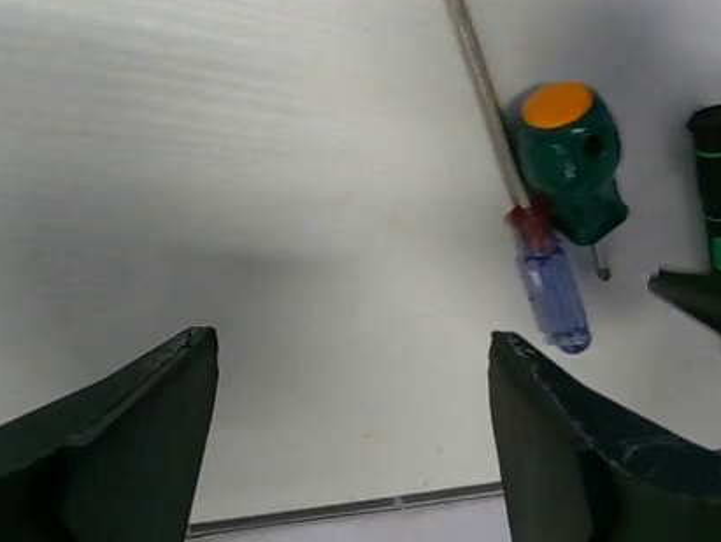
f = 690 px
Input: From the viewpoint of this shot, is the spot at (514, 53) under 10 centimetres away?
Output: No.
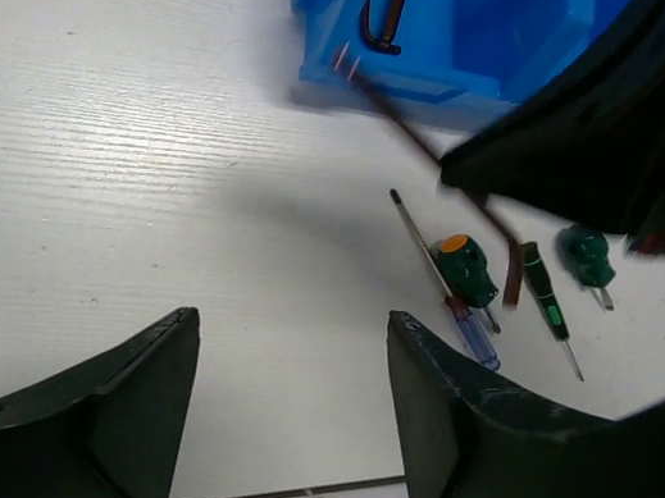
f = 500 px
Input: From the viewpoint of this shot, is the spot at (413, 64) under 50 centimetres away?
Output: Yes.
